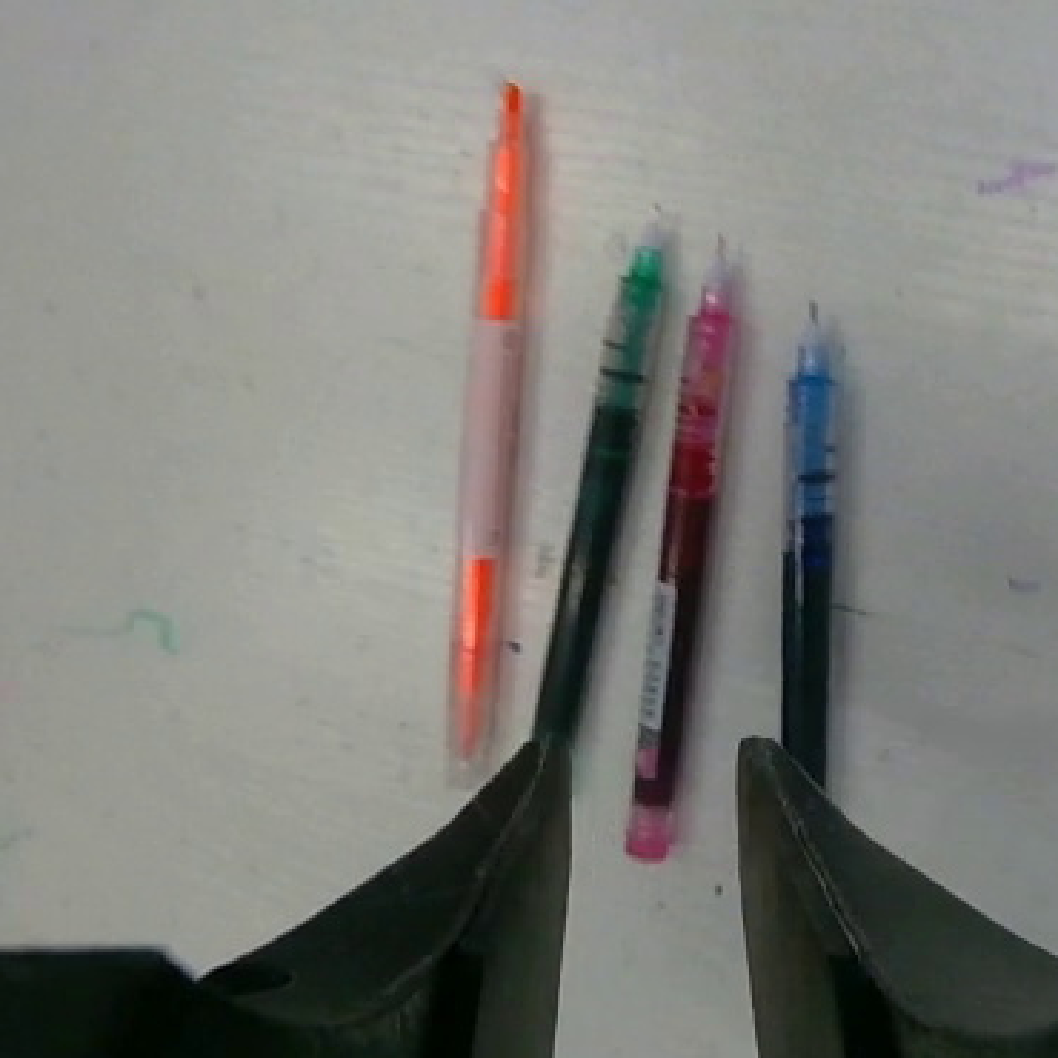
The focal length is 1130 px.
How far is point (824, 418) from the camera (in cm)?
20.7
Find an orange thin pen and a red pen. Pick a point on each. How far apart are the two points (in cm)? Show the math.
Orange thin pen: pixel (496, 376), depth ≈ 22.5 cm
Red pen: pixel (710, 327), depth ≈ 20.9 cm
Offset across the image ≈ 4.3 cm
Depth offset = 22.5 − 20.9 = 1.6 cm
Distance = √(offset across the image² + depth offset²) = √(4.3² + 1.6²) = 4.6 cm
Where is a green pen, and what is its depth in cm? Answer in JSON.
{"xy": [633, 321], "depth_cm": 21.4}
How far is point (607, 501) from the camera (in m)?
0.221
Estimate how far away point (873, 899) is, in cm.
9.0
